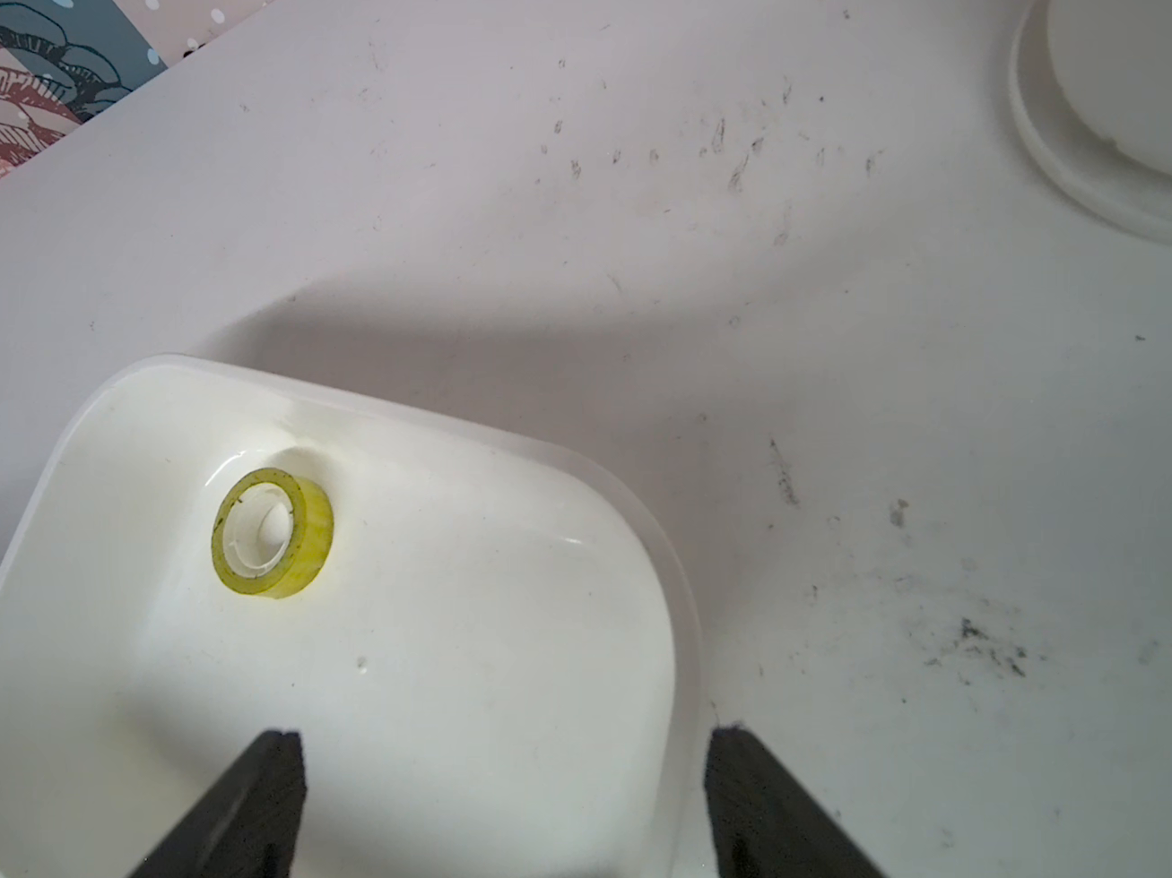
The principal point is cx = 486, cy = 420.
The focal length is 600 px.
Prompt: Along the camera axes (x right, y down, z forward), how far is the tape roll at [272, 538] from the camera in each direction? Give signed values in centimeters.
Response: [-9.8, 5.0, 26.2]

